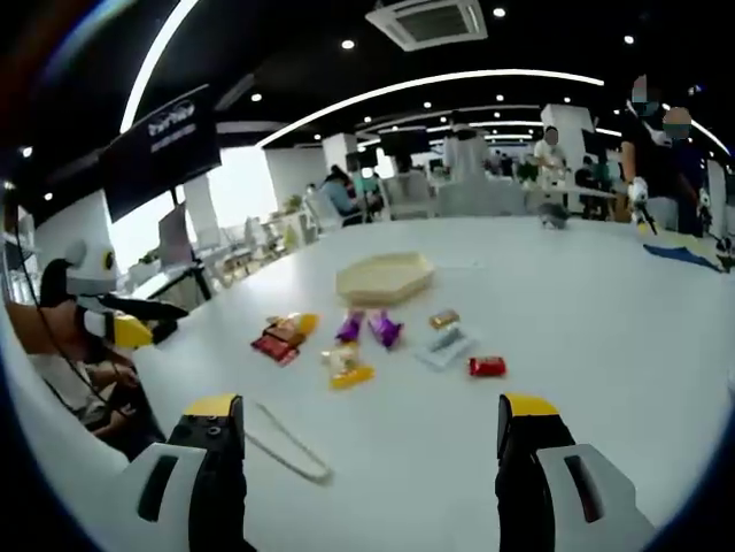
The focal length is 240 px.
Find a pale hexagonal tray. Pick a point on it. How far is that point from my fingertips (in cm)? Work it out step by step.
Where the fingertips would meet: pixel (392, 384), depth ≈ 12.8 cm
Pale hexagonal tray: pixel (381, 281), depth ≈ 50.9 cm
Forward = object depth − fingertip depth = 50.9 − 12.8 = 38.1 cm
Right of the fingertips ≈ 0.9 cm
Down from the fingertips ≈ -6.3 cm
Distance = √(forward² + right² + down²) = √(38.1² + 0.9² + (-6.3)²) = 38.6 cm
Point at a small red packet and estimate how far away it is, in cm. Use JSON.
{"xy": [480, 367], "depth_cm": 23.0}
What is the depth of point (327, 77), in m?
2.779
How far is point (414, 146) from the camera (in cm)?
255.0
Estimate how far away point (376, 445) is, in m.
0.183
